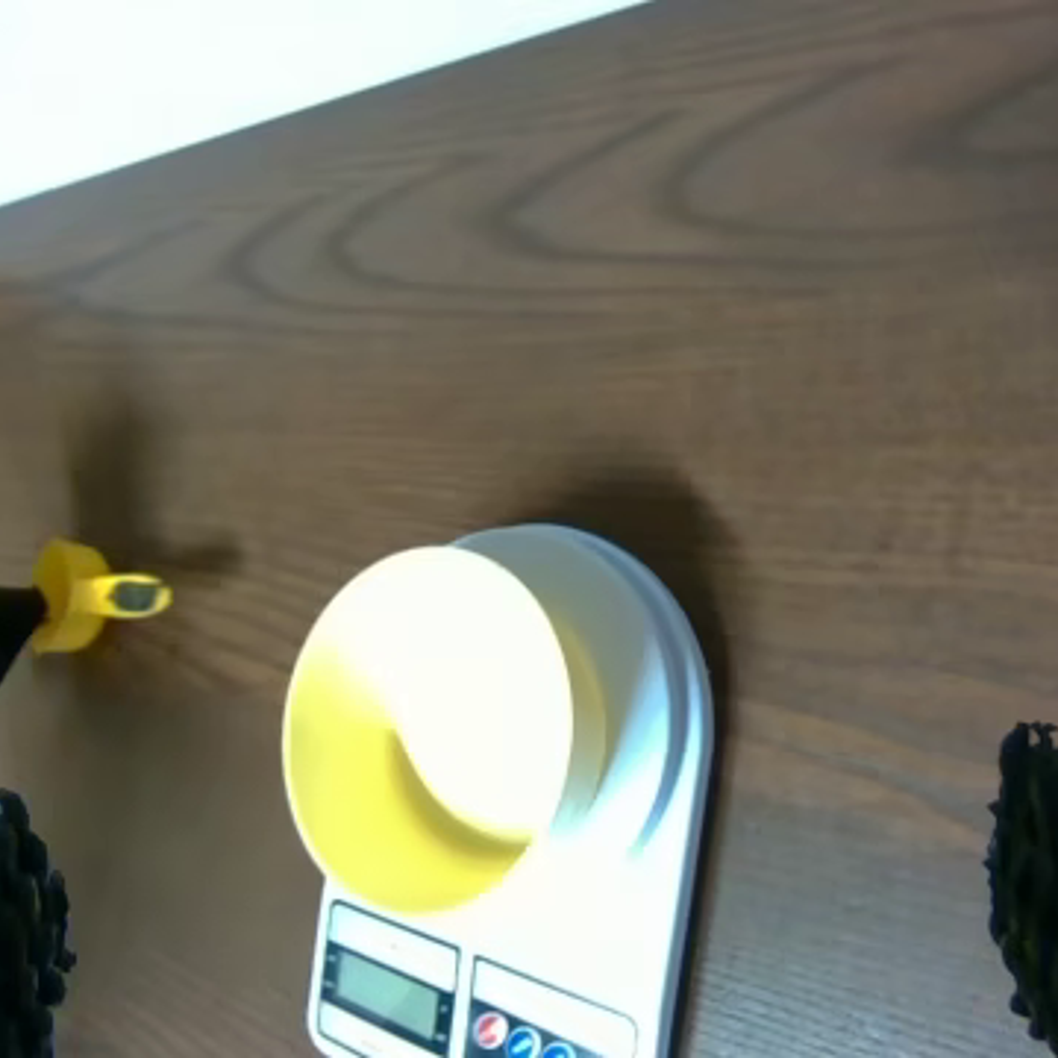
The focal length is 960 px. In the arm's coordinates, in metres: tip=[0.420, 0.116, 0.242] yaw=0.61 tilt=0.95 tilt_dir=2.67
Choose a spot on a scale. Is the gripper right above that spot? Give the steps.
Scale: at (533, 974)
Spot straight below the gripper: (945, 894)
Offset right in the picture ~ -0.135 m
Offset up in the picture ~ -0.026 m
Picture right, in the arm's axes = (cos(yaw), sin(yaw)) = (cos(0.61), sin(0.61)) = (0.820, 0.573)
Picture up, in the arm's axes = (-sin(yaw), cos(yaw)) = (-0.573, 0.820)
Move = offset right * picture right + offset up * picture up = -0.135 * (0.820, 0.573) + (-0.026) * (-0.573, 0.820) = (-0.096, -0.099) m
New position = tip + move = (0.420, 0.116) + (-0.096, -0.099) = (0.324, 0.017) m
Distance to move = sqrt((-0.096)**2 + (-0.099)**2) = 0.138 m
Lined up (within 0.02 m)? 0.138 >= 0.02, so no
